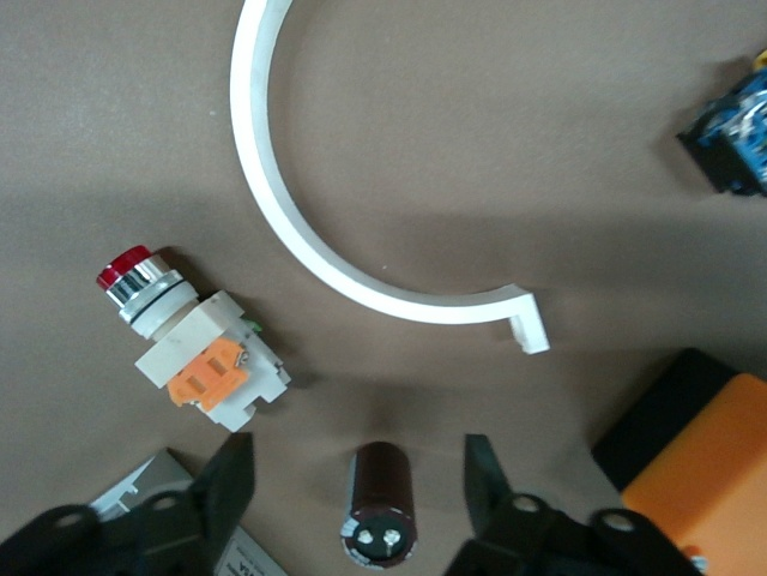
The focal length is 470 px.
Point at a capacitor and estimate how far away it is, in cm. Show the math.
Pixel: (382, 503)
Opposite edges: (347, 508), (413, 501)
Size in the image = √((413 − 347)² + (508 − 501)²) = 66 px
Real size ≈ 2.7 cm
Distance = focal length × real size / size in the image = 470 × 2.7 / 66 = 19.2 cm
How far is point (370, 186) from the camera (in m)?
0.194
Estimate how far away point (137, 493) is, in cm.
19.2
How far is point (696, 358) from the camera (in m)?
0.203
